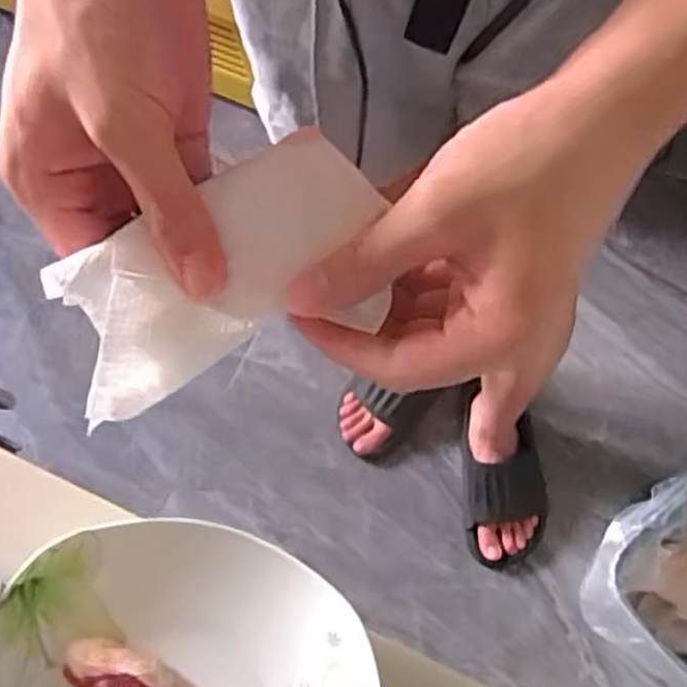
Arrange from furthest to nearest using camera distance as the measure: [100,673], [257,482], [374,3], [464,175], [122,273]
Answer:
[257,482] → [374,3] → [100,673] → [122,273] → [464,175]

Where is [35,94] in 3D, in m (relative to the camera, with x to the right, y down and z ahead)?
(-0.099, -0.080, 0.273)

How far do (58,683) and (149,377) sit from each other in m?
0.190

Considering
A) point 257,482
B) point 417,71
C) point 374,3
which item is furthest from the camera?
point 257,482

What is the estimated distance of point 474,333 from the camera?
0.872ft

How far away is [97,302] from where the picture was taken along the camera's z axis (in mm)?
283

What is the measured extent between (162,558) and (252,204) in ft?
0.592

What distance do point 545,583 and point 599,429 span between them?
263mm

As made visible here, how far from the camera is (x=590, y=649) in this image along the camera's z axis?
44.62 inches

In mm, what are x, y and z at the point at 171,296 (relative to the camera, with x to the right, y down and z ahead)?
(-60, -16, 287)

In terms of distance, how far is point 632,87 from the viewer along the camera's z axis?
242 millimetres

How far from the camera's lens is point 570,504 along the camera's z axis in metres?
1.227

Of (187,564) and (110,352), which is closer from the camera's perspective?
(110,352)

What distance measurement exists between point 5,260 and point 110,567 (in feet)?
3.921

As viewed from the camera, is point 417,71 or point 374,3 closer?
point 374,3

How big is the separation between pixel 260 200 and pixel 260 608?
7.46 inches

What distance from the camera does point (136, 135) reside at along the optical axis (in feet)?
0.876

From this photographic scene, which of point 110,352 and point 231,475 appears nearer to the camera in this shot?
point 110,352

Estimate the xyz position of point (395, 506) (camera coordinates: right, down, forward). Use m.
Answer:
(0.082, 0.255, 1.232)

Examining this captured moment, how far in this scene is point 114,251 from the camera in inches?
11.37

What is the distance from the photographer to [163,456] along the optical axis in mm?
1295

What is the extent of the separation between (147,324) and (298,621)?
164 mm

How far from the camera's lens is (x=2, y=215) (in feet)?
4.833
